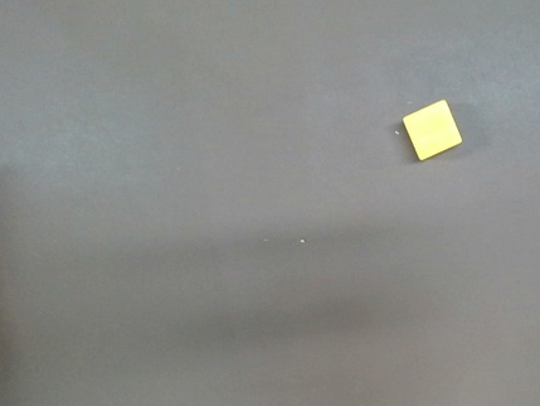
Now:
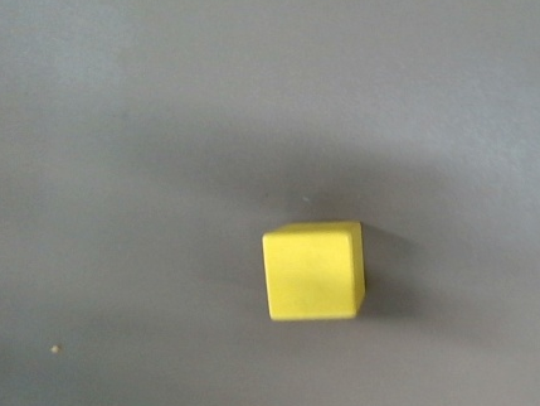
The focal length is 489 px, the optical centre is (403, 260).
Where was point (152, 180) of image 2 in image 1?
[330, 127]
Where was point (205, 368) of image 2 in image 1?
[390, 222]
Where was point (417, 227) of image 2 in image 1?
[478, 96]
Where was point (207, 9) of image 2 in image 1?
[331, 24]
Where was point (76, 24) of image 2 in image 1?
[267, 59]
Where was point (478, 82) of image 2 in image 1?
[483, 5]
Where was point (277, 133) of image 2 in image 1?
[388, 74]
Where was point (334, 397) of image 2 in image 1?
[466, 211]
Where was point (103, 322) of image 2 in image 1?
[327, 217]
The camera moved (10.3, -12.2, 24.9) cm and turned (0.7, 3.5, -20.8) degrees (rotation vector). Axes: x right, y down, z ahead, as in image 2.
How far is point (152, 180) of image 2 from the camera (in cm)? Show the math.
Same point in image 1: (330, 127)
Lens distortion: small
With the camera's turn undone = (330, 127) rotated by (-0.7, -3.5, 20.8) degrees = (352, 110)
Shift in x = 352 − 152 = 200 px
Pixels from centre = 352 − 403 = -51 px
Depth = (focal length × move right − pixels from centre × move ahead) ÷ shift = (489 × 10.3 − (-51) × 24.9) ÷ 200 = (5036.7 − (-1269.9)) ÷ 200 = 6306.6 ÷ 200 = 31.5 cm
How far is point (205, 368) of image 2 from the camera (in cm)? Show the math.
Same point in image 1: (390, 222)
Lens distortion: small
With the camera's turn undone = (390, 222) rotated by (-0.7, -3.5, 20.8) degrees = (374, 220)
Shift in x = 374 − 205 = 169 px
Pixels from centre = 374 − 403 = -29 px
Depth = (focal length × move right − pixels from centre × move ahead) ÷ shift = (489 × 10.3 − (-29) × 24.9) ÷ 169 = (5036.7 − (-722.1)) ÷ 169 = 5758.8 ÷ 169 = 34.1 cm
